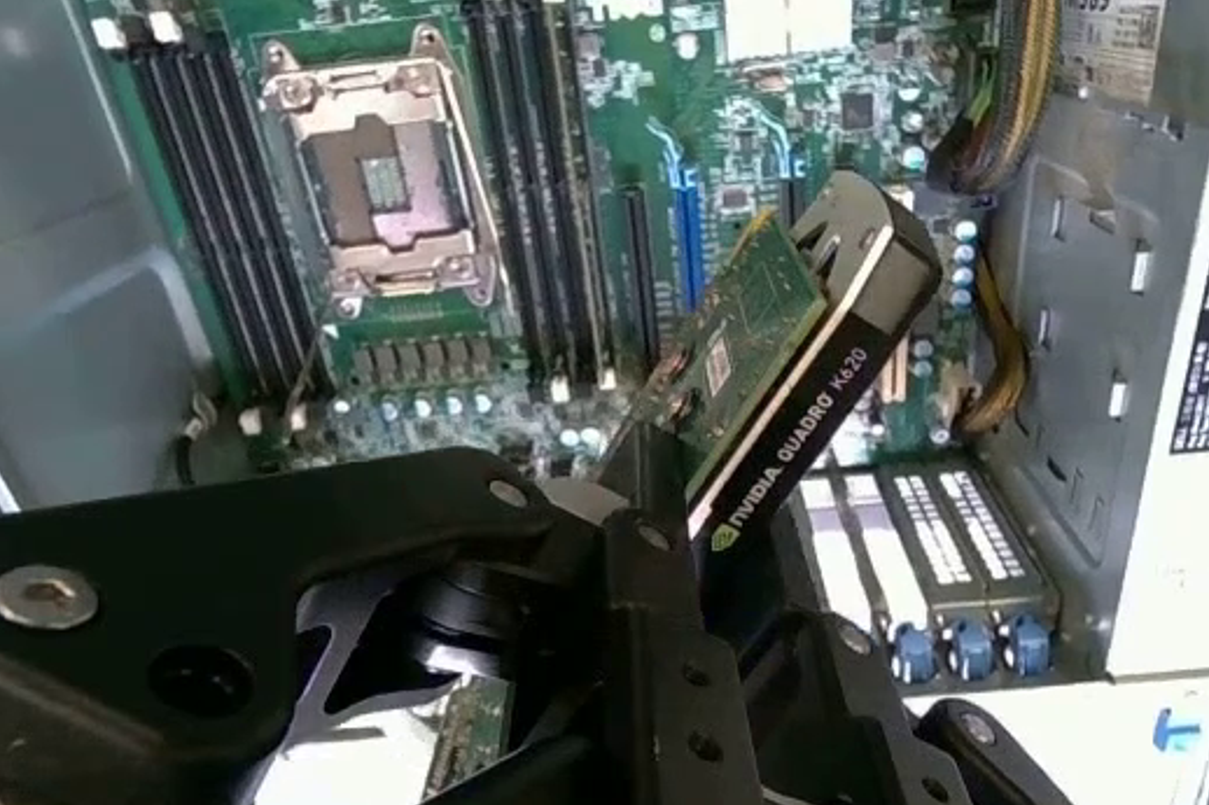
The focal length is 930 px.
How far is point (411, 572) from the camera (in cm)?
10.0
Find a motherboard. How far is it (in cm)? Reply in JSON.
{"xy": [451, 199], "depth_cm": 35.9}
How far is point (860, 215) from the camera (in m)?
0.134
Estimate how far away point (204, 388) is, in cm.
39.3
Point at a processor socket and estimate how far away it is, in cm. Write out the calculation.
Pixel: (379, 129)
Edges: (308, 190), (474, 151)
Apparent span = sqrt((474 - 308)**2 + (190 - 151)**2) = 171 px
Real span ~ 6.7 cm
Depth = focal length * real span / apparent span = 930 * 6.7 / 171 = 36.4 cm
